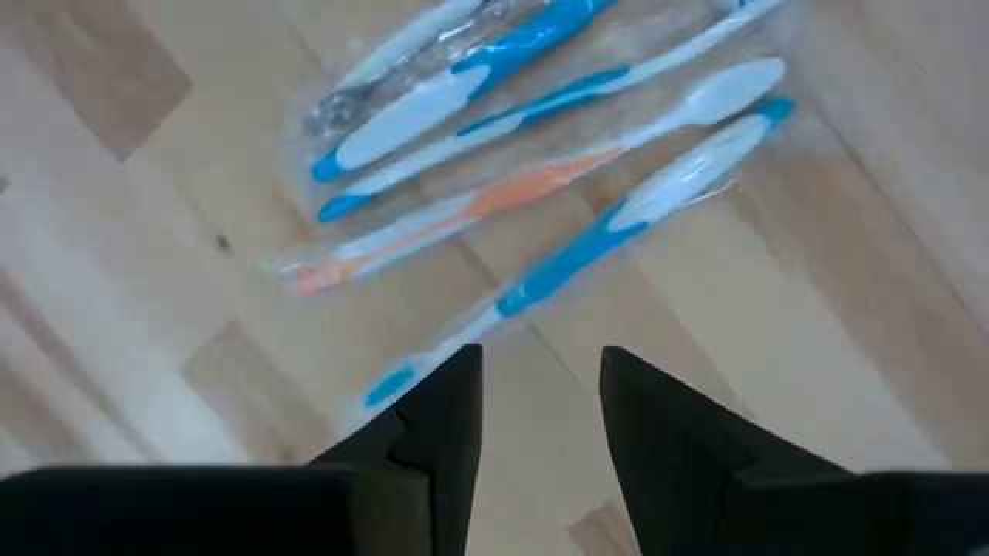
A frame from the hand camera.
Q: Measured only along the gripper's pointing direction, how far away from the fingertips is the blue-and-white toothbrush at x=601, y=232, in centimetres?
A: 7.4
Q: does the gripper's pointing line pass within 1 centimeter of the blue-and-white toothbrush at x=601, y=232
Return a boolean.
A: False
